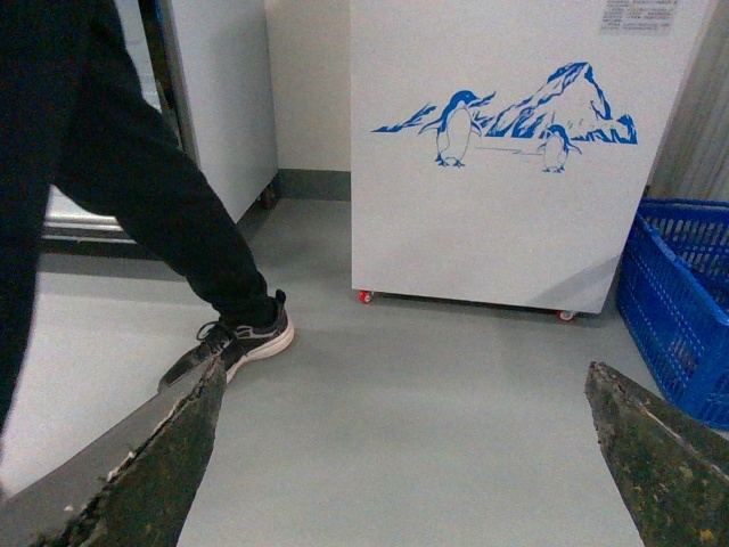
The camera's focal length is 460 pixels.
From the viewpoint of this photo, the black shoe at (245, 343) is 0.840m away.
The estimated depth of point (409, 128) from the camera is 0.798m.
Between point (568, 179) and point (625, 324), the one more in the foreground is point (568, 179).
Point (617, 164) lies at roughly 0.768m from the camera.
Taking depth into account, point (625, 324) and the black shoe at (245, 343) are 0.787m apart.
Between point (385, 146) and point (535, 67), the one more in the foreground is point (535, 67).
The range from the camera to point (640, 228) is 0.871m.
